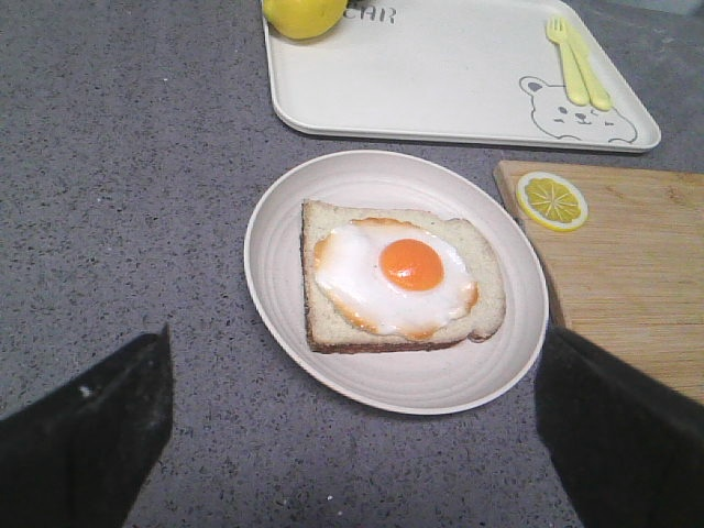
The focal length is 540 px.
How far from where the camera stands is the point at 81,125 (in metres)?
0.388

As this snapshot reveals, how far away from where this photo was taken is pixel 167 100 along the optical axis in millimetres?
423

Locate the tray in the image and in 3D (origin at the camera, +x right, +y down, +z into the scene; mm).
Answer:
(441, 77), at (86, -157, 524)

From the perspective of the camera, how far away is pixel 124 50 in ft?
1.468

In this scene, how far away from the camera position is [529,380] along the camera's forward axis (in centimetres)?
34.2

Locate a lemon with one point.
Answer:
(303, 14)

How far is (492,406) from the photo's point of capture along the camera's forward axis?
1.067 ft

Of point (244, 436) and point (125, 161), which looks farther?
point (125, 161)

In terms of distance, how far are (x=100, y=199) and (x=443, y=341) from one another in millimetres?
237

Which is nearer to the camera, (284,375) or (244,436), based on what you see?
(244,436)

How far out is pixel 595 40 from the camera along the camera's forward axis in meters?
0.616

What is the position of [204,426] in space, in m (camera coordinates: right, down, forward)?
(-0.077, 0.097, 0.282)

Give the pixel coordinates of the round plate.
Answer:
(275, 220)

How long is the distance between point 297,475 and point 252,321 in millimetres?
91

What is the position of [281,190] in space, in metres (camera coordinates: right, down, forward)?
(-0.048, -0.033, 0.362)

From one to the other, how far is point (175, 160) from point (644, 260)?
1.169ft

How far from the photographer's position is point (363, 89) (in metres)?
0.484

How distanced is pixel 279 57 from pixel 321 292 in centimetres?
25.6

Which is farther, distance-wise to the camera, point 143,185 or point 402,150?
point 402,150

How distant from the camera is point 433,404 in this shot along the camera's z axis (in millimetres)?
303

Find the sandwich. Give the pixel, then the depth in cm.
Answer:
(400, 276), 33.6 cm
